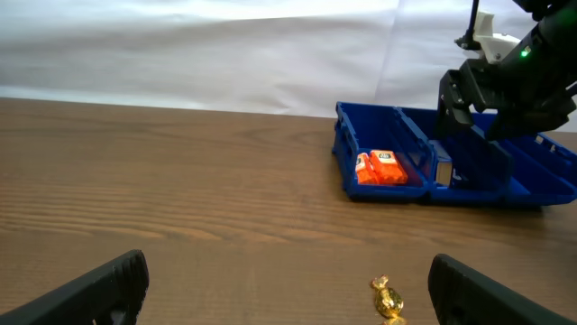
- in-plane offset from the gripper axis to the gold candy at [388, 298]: 8.7 cm right, then 14.8 cm down
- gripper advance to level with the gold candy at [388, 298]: 11.2 cm
